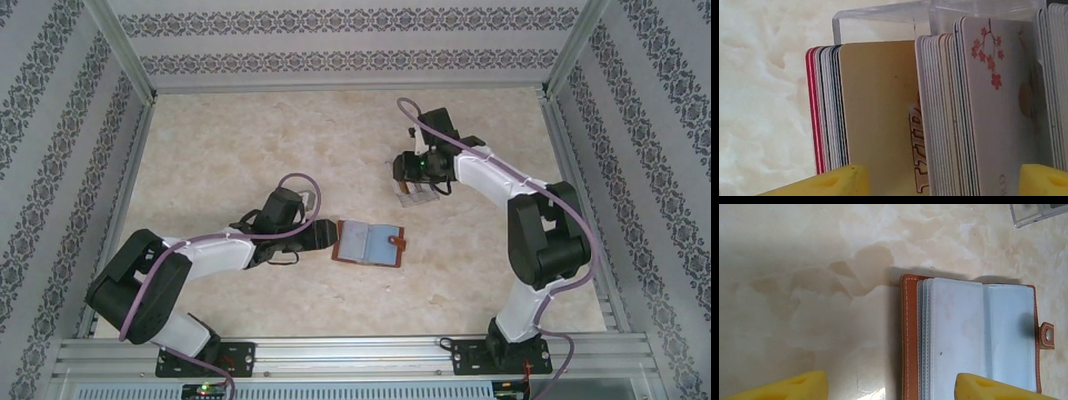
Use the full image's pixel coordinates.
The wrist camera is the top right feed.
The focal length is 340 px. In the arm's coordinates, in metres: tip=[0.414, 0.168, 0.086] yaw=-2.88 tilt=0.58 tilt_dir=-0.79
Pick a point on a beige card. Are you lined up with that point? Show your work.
Beige card: pixel (876, 118)
Where the gripper would land: (948, 176)
Offset right in the picture ≈ -0.024 m
Offset up in the picture ≈ 0.015 m
Picture right, in the arm's axes = (cos(yaw), sin(yaw)) = (cos(-2.88), sin(-2.88)) = (-0.966, -0.259)
Picture up, in the arm's axes = (-sin(yaw), cos(yaw)) = (0.259, -0.966)
Move = offset right · picture right + offset up · picture up = -0.024 · (-0.966, -0.259) + 0.015 · (0.259, -0.966) = (0.027, -0.008) m
Target = tip + move = (0.414, 0.168) + (0.027, -0.008) = (0.441, 0.160) m
Distance to move = √(0.027² + (-0.008)²) = 0.028 m
Lined up (within 0.02 m)? 0.028 ≥ 0.02, so no
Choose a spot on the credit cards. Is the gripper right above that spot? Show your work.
Credit cards: pixel (942, 126)
Where the gripper would land: (948, 176)
Offset right in the picture ≈ -0.001 m
Offset up in the picture ≈ 0.014 m
Picture right, in the arm's axes = (cos(yaw), sin(yaw)) = (cos(-2.88), sin(-2.88)) = (-0.966, -0.259)
Picture up, in the arm's axes = (-sin(yaw), cos(yaw)) = (0.259, -0.966)
Move = offset right · picture right + offset up · picture up = -0.001 · (-0.966, -0.259) + 0.014 · (0.259, -0.966) = (0.005, -0.013) m
Target = tip + move = (0.414, 0.168) + (0.005, -0.013) = (0.419, 0.155) m
Distance to move = √(0.005² + (-0.013)²) = 0.014 m
Lined up (within 0.02 m)? 0.014 < 0.02, so yes
